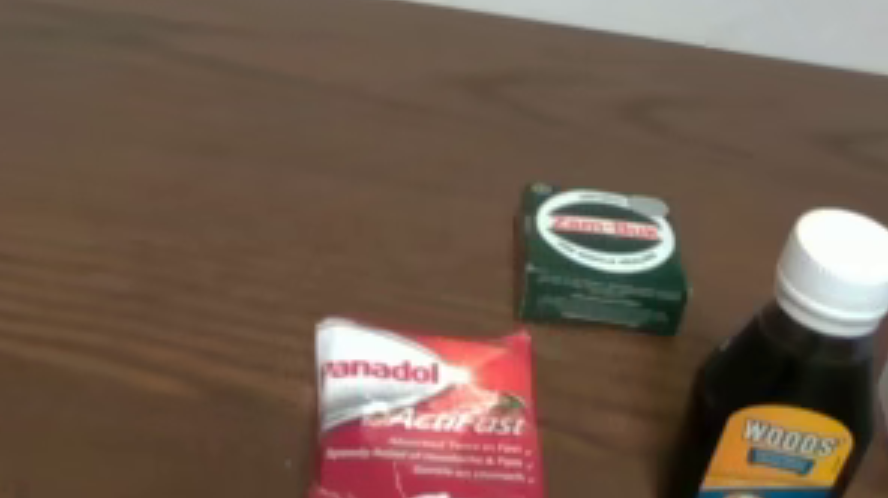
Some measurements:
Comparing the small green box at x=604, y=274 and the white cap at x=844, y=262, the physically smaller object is the white cap.
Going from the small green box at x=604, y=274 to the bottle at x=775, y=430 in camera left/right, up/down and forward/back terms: 3.8 centimetres to the right, 3.5 centimetres down and 10.3 centimetres back.
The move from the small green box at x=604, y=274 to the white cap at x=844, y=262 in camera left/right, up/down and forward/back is 4.8 centimetres to the right, 1.2 centimetres up and 12.8 centimetres back.
